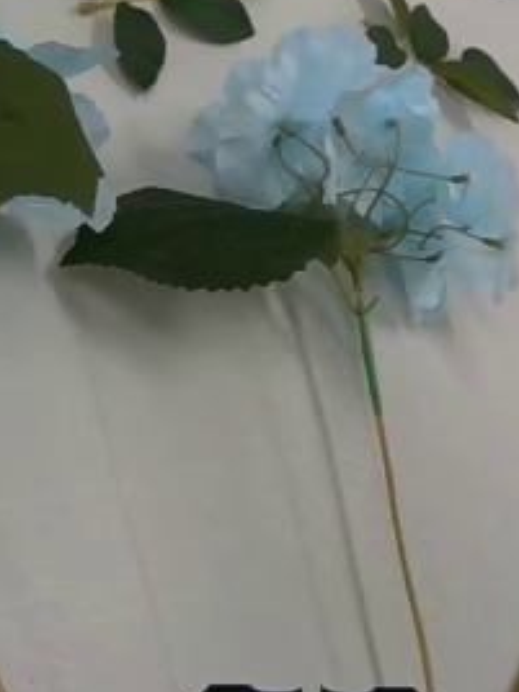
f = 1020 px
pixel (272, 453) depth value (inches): 15.8
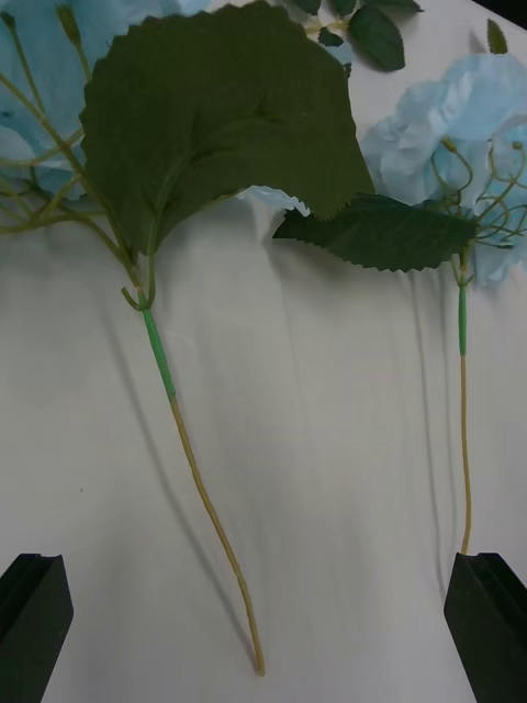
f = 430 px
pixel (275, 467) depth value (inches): 8.2
